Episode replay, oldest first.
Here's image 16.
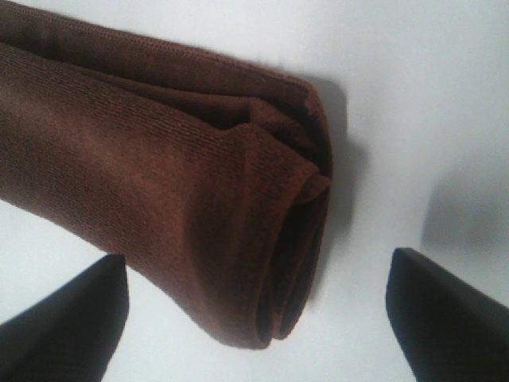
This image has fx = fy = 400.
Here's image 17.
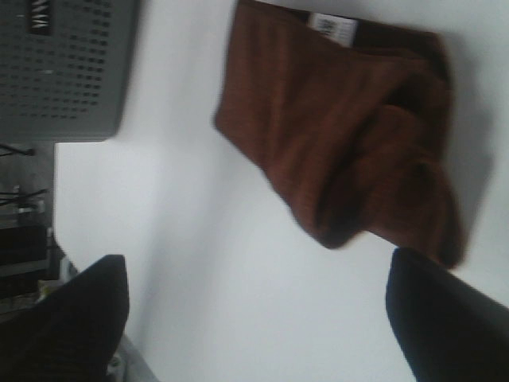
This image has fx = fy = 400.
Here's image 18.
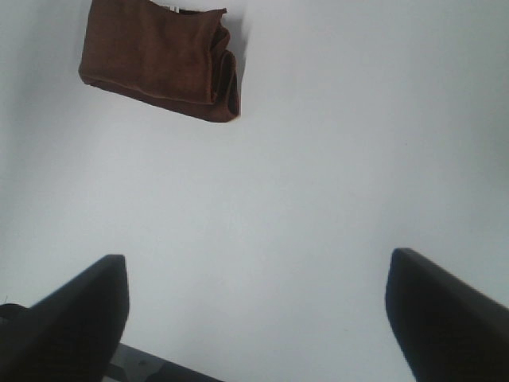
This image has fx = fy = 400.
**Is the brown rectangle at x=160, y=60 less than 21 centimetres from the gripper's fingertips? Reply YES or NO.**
NO

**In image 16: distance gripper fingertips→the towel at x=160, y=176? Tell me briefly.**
5.9 centimetres from the fingertips.

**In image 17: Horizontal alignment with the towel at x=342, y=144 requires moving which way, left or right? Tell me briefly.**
Right, I think.

